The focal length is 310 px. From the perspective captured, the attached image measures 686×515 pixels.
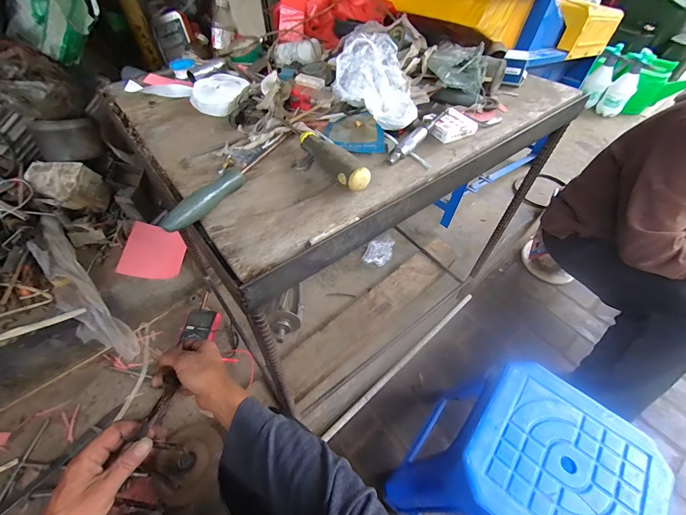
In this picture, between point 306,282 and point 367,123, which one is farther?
point 306,282

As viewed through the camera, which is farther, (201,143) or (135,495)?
(135,495)

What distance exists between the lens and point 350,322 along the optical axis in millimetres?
850

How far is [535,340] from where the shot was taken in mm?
1221

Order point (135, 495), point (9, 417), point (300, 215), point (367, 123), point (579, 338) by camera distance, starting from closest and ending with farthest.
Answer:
point (300, 215) < point (367, 123) < point (135, 495) < point (9, 417) < point (579, 338)

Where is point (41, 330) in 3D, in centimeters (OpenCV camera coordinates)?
(-73.0, 17.7, 74.4)

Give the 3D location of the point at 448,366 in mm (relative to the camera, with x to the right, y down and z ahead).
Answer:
(346, 358, 1010)

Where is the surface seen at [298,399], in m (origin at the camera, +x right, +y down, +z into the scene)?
(-0.108, 0.345, 0.749)

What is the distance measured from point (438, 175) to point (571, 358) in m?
1.144

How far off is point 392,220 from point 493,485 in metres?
0.438

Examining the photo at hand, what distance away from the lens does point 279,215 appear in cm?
30.9

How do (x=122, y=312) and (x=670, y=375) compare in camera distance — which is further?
(x=122, y=312)

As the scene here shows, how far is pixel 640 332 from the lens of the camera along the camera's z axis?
0.736m

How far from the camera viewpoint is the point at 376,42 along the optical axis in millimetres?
400

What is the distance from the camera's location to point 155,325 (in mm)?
943

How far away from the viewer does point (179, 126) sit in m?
0.449

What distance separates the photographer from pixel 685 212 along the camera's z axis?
2.270 ft

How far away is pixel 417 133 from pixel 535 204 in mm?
1160

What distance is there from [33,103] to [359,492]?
115.4cm

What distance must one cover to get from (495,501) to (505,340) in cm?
74.5

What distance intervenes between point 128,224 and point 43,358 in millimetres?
395

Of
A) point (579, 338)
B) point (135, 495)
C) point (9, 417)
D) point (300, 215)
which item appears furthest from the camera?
point (579, 338)

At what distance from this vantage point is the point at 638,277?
0.764 metres
